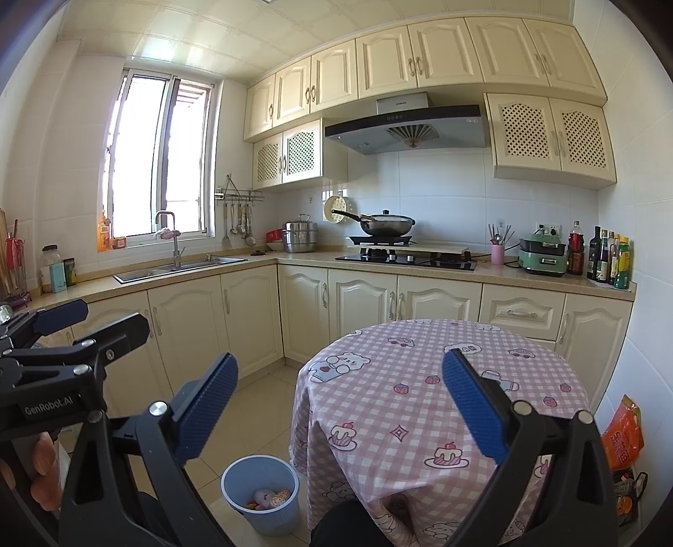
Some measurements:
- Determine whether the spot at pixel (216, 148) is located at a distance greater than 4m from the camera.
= no
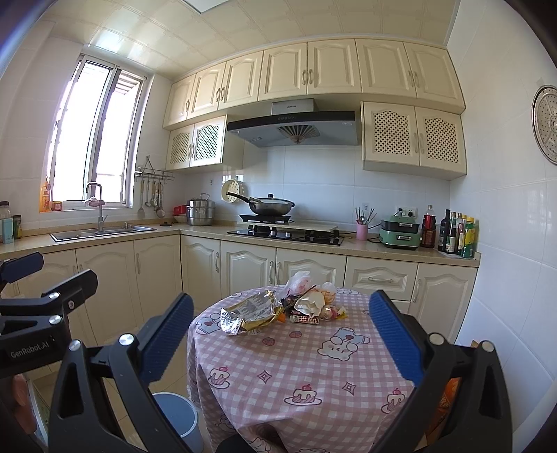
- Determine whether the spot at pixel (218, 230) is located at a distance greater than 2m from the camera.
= no
